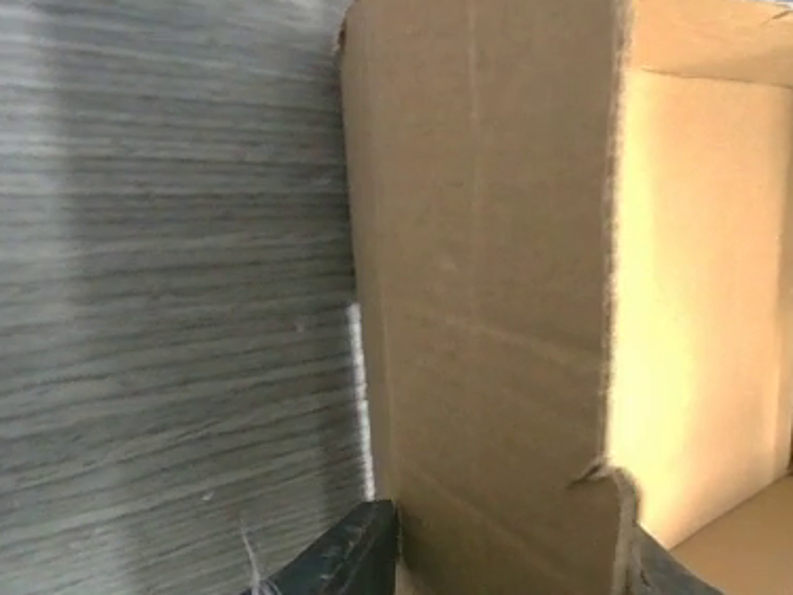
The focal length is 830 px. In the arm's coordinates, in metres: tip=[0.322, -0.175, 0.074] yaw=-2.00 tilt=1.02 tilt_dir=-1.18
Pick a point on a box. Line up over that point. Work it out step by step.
Box: at (635, 185)
Spot straight below the gripper: (284, 455)
Offset right in the image ~ 0.129 m
Offset up in the image ~ 0.068 m
Image right, in the arm's axes = (cos(yaw), sin(yaw)) = (cos(-2.00), sin(-2.00)) = (-0.416, -0.909)
Image up, in the arm's axes = (-sin(yaw), cos(yaw)) = (0.909, -0.416)
Move = offset right * image right + offset up * image up = 0.129 * (-0.416, -0.909) + 0.068 * (0.909, -0.416) = (0.008, -0.146) m
New position = tip + move = (0.322, -0.175) + (0.008, -0.146) = (0.330, -0.321) m
Length of the move = sqrt(0.008**2 + (-0.146)**2) = 0.146 m
Lined up to begin with (within 0.02 m)? 0.146 >= 0.02, so no
